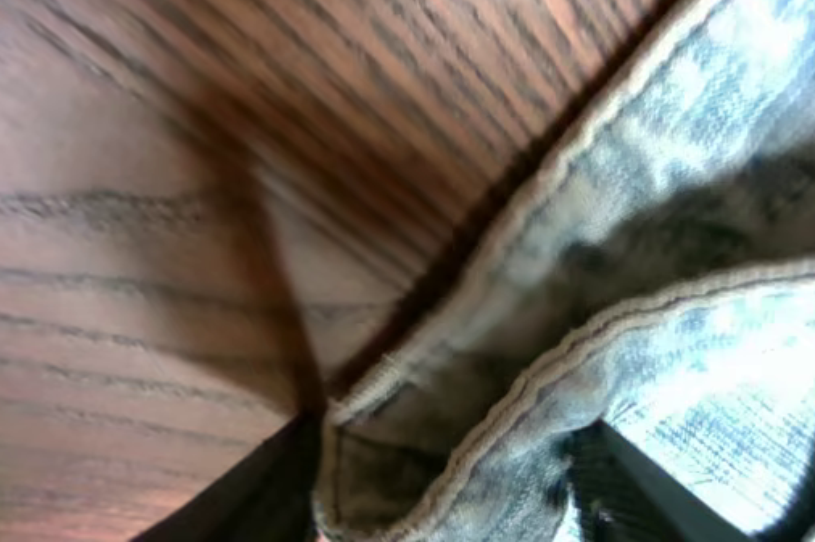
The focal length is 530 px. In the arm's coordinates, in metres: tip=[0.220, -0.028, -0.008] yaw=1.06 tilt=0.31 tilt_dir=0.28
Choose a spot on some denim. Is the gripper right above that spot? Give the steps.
Denim: pixel (707, 299)
Spot straight below the gripper: (450, 438)
Error right in the image ≈ 0.037 m
Error up in the image ≈ 0.034 m
Image right, in the arm's axes = (cos(yaw), sin(yaw)) = (cos(1.06), sin(1.06)) = (0.489, 0.872)
Image up, in the arm's axes = (-sin(yaw), cos(yaw)) = (-0.872, 0.489)
Move = error right * image right + error up * image up = 0.037 * (0.489, 0.872) + 0.034 * (-0.872, 0.489) = (-0.012, 0.049) m
Target = tip + move = (0.220, -0.028) + (-0.012, 0.049) = (0.208, 0.021) m
Distance to move = sqrt((-0.012)^2 + 0.049^2) = 0.050 m
Lined up (within 0.02 m)? 0.050 >= 0.02, so no
